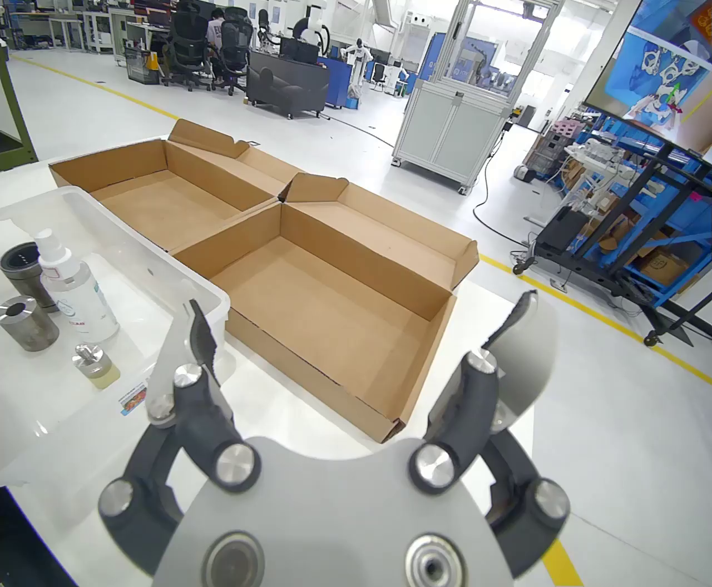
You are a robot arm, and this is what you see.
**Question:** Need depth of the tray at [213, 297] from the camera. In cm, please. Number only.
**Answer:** 25.9

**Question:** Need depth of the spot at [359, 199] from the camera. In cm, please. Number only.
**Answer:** 61.8

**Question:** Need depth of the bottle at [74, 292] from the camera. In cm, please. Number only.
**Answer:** 23.8

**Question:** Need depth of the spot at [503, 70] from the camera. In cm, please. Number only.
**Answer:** 203.7

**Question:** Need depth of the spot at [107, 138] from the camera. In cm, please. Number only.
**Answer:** 183.9

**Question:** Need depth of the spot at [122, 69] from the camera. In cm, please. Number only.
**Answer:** 331.9

